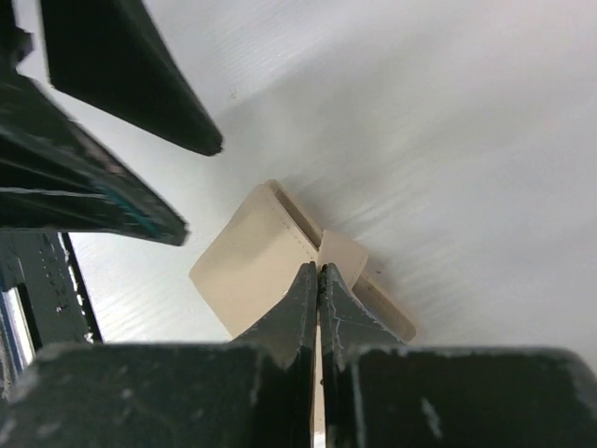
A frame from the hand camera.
Query: Is the camera closer to the card holder near <252, 257> than to the spot at pixel <50, 114>? Answer in JSON.
Result: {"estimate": false}
Query: distance camera the spot at pixel <247, 248>
I need it in cm. Answer in JSON.
Result: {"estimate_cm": 19.6}
Query: Is the gap between the camera and the spot at pixel <103, 293> smaller than 50 centimeters? Answer in JSON.
Result: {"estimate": true}
Query: What depth would a depth sensor at the camera report for the spot at pixel <238, 187>? I need it in cm. Answer in JSON.
Result: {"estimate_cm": 23.4}
Query: Tell me which of the spot at pixel <114, 96> and the spot at pixel <308, 293> is more distant from the lens. Answer in JSON.
Result: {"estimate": "spot at pixel <114, 96>"}
Query: Depth of the spot at pixel <402, 289> from the viewer? I need it in cm. Answer in JSON.
Result: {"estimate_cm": 19.5}
Query: Distance of the spot at pixel <247, 248> relative to the card holder near <252, 257>? I need it in cm. Answer in JSON.
Result: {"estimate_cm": 0.5}
